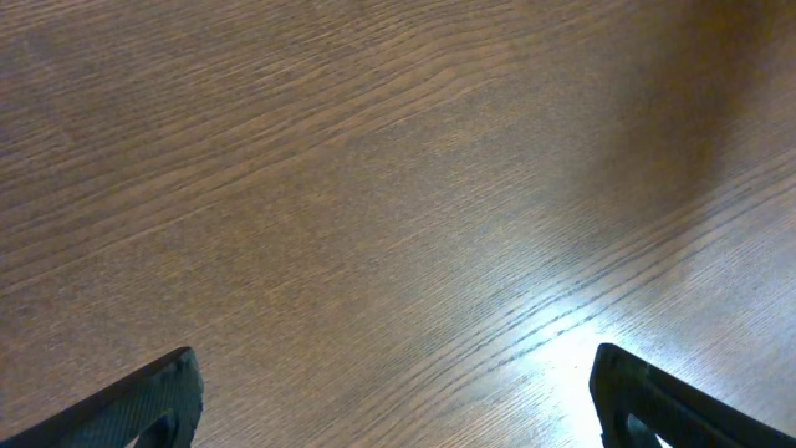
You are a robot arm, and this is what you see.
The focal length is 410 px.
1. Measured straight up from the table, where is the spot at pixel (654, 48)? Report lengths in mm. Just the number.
0
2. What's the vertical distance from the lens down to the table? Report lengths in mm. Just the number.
221
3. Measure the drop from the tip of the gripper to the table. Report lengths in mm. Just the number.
129
